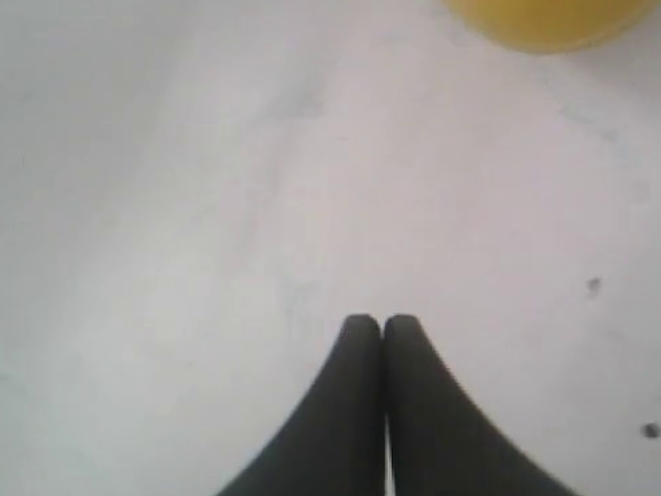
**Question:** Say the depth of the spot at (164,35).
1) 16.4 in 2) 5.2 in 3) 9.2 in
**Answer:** 3)

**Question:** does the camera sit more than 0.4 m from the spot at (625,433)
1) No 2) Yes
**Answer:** 1)

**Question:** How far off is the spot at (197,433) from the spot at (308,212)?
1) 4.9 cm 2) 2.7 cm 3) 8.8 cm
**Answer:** 3)

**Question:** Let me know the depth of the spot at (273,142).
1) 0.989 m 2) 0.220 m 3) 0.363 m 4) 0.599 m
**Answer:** 2)

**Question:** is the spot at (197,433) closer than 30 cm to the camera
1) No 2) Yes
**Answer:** 2)

